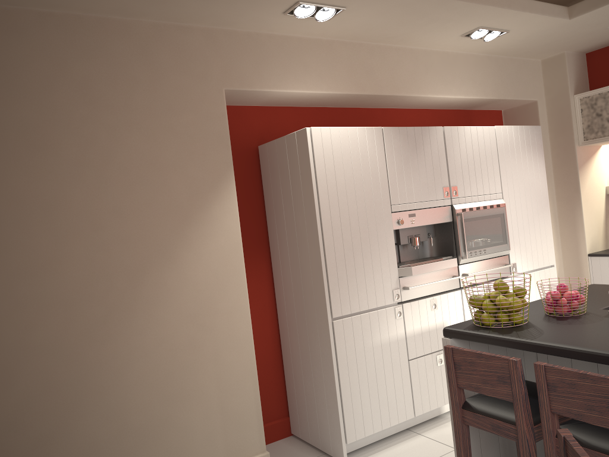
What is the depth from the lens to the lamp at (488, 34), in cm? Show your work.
Edge pixels: (462, 34), (508, 31)
Actual size across the view ≈ 37.1 cm
Apparent size = √((508 − 462)² + (34 − 31)²) = 46 px
Focal length ≈ 530 px
Distance = focal length × actual size ÷ apparent size = 530 × 37.1 ÷ 46 = 427.5 cm
